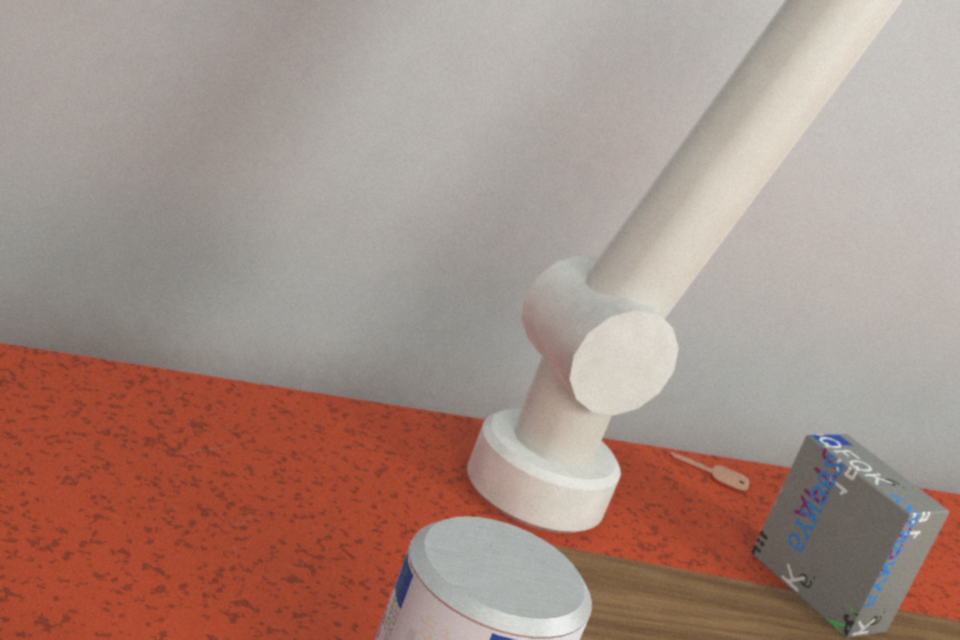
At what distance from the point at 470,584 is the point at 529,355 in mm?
588

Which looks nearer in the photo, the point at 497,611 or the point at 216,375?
the point at 497,611

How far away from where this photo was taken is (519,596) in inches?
18.51

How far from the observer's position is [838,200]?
1067mm

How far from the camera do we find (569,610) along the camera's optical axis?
0.47m

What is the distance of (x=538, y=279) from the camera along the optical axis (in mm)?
779

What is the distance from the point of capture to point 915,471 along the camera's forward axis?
1.22m

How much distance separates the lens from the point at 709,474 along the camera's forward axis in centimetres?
91.2

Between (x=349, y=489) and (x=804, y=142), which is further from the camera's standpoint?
(x=804, y=142)

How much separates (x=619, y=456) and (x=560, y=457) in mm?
129

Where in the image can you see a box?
(848, 534)

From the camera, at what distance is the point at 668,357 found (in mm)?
752

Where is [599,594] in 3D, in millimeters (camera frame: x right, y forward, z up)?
(62, 730, -141)

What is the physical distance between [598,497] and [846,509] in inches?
5.36

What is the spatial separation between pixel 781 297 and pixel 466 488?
403 mm

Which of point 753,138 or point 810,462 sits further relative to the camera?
point 810,462

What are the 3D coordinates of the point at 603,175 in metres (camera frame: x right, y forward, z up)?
(0.087, 1.000, 0.102)

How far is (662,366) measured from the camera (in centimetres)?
75.3
